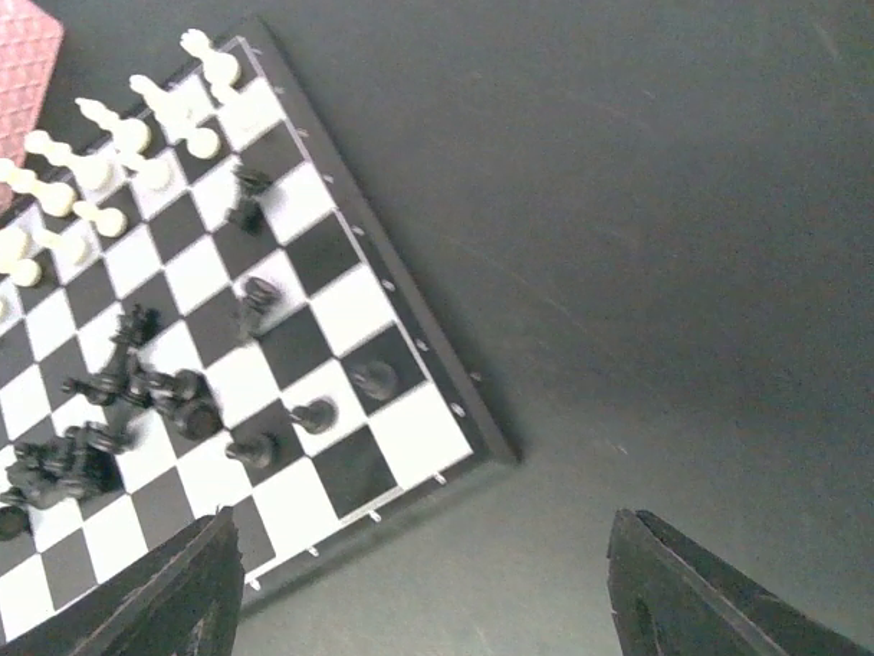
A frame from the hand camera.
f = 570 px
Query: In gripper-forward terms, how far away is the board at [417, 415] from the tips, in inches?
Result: About 4.9 inches along the axis.
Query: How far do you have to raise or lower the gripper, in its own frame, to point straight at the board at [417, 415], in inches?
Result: Shift 2.2 inches down.
